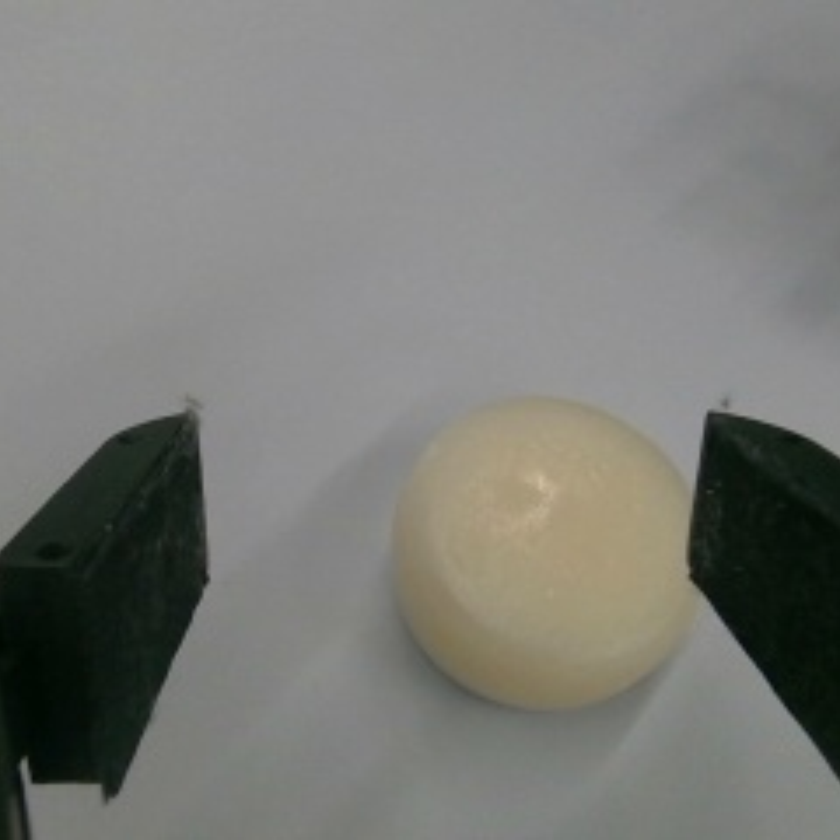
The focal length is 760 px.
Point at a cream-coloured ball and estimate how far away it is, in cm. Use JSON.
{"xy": [544, 505], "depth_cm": 15.7}
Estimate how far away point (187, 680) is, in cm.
16.8
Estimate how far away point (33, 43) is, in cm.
30.0
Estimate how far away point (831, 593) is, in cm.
7.6
